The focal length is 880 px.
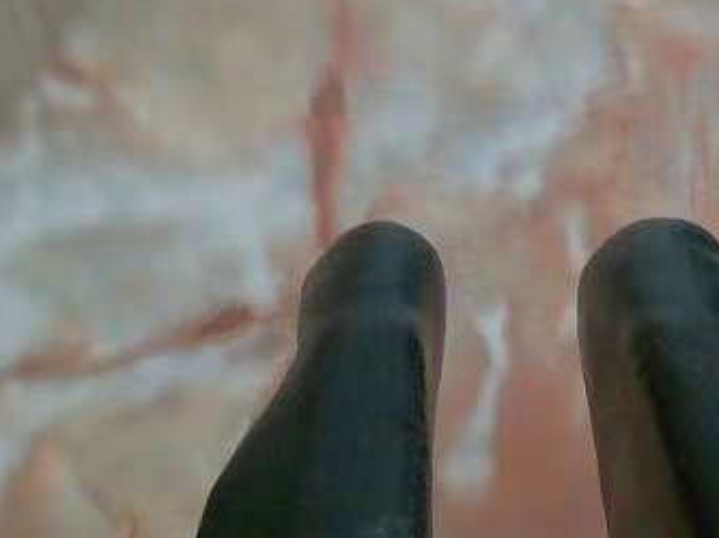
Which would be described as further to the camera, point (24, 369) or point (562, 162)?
point (562, 162)

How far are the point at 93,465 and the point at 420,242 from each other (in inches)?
6.94

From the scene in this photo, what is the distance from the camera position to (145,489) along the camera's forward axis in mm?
244

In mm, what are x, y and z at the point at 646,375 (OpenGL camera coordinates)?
(25, -9, -75)

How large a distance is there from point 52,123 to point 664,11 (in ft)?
1.004

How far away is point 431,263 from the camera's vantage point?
103 millimetres

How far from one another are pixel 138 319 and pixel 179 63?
17.0 cm

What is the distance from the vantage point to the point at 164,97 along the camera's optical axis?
0.395 m

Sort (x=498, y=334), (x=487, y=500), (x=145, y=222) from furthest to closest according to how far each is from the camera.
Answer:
(x=145, y=222) → (x=498, y=334) → (x=487, y=500)

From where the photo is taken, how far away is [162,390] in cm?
27.0

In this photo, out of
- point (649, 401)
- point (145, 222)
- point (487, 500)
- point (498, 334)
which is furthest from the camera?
point (145, 222)

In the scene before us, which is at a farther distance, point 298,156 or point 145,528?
point 298,156

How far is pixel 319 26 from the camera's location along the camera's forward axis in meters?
0.441

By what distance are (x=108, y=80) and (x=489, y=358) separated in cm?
23.6

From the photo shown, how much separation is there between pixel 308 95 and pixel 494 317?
0.157 metres

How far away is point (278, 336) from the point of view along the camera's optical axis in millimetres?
283

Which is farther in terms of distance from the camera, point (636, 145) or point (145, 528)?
point (636, 145)

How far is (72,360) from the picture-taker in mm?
281

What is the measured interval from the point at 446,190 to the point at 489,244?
0.113ft

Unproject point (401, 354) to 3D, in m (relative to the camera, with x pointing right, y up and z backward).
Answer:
(0.004, -0.008, -0.080)

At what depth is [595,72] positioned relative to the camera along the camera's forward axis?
39.7cm

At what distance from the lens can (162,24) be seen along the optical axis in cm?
44.9

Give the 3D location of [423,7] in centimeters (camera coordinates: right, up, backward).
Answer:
(3.4, 13.7, -45.2)
